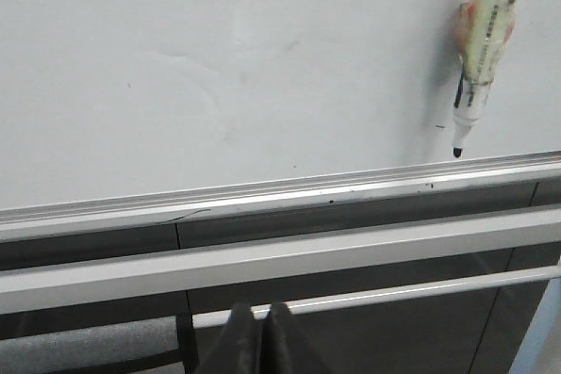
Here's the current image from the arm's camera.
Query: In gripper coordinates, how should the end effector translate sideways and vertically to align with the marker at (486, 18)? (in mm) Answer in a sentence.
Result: To line the gripper up with the marker at (486, 18) in its own frame, it should move 106mm right and 76mm up.
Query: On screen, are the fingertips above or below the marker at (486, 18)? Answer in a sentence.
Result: The fingertips appear below the marker at (486, 18) in the photo.
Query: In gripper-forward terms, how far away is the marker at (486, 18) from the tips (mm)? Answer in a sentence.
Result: The axial distance from the jaws to the marker at (486, 18) is 132mm.
